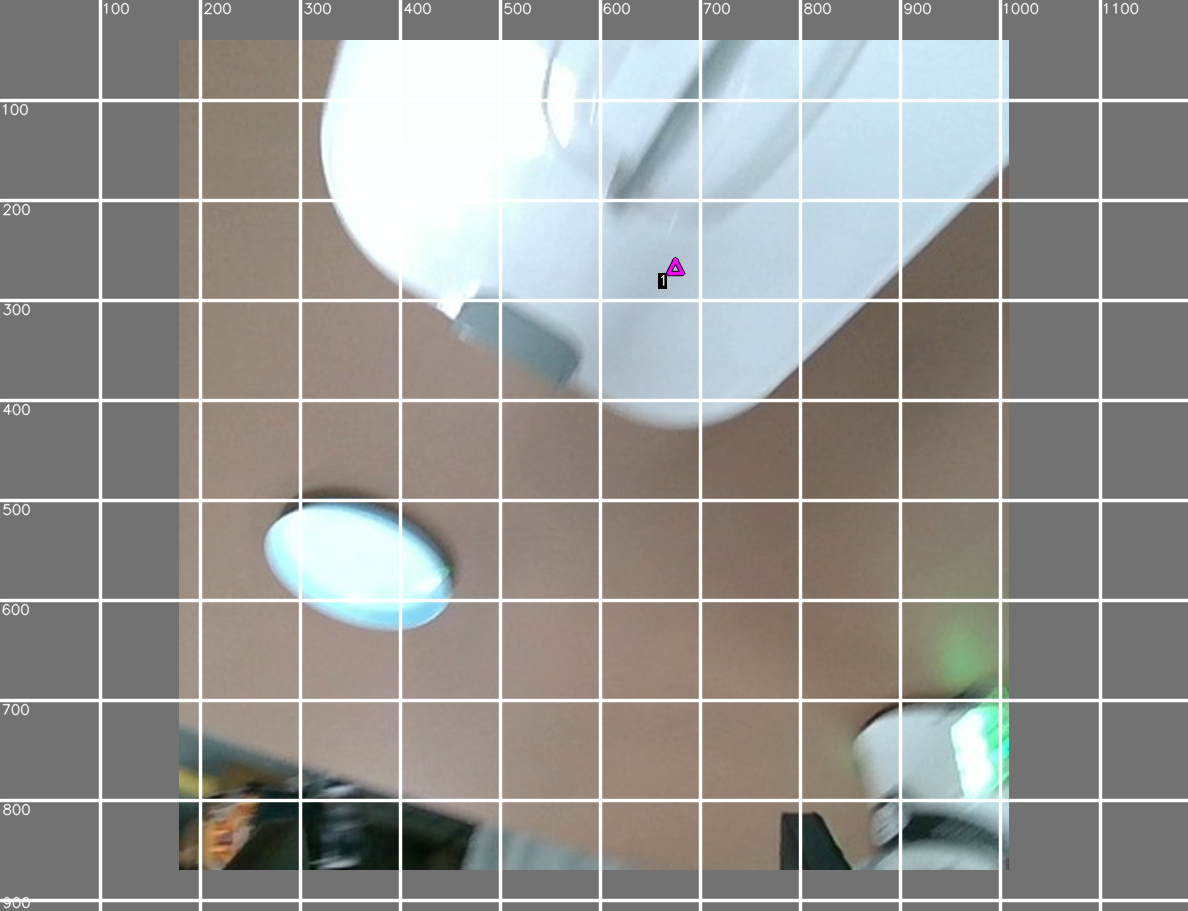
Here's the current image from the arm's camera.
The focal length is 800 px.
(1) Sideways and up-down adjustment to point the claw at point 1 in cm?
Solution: 4.8 cm right; 15.9 cm up
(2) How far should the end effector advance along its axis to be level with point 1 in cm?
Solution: ~21.8 cm
